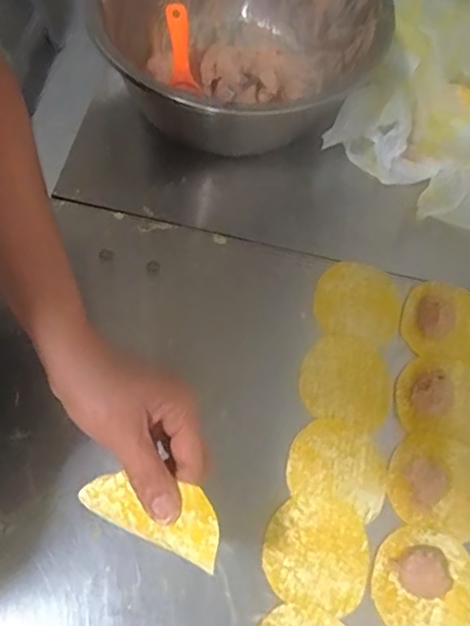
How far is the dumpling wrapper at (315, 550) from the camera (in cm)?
44.6
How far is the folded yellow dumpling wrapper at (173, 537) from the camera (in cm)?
34.7
